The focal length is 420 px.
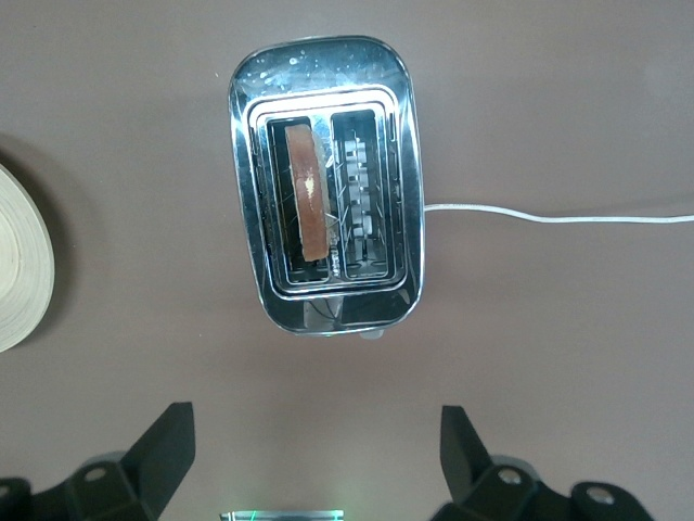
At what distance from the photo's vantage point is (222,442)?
62.8 cm

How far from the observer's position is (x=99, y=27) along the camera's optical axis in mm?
486

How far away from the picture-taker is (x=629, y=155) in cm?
51.2

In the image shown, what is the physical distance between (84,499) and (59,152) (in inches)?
22.02

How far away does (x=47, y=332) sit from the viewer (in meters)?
0.587

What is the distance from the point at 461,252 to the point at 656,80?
30.0cm

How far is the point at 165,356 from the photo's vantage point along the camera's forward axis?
593 millimetres

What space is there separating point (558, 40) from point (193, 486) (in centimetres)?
79.6

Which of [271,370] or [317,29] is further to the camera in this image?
[271,370]

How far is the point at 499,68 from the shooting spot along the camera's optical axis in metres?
0.490

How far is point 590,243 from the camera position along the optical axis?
542 mm

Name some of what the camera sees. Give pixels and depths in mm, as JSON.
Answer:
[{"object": "toaster", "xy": [325, 185], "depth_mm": 326}]

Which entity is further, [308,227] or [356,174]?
[356,174]

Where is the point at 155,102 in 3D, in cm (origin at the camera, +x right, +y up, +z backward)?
(-23.6, 19.4, -50.6)

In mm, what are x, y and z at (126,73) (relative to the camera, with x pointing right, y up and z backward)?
(-268, 226, -498)

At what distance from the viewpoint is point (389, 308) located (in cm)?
37.8

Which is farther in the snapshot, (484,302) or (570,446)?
(570,446)

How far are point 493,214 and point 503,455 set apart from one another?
1.200ft
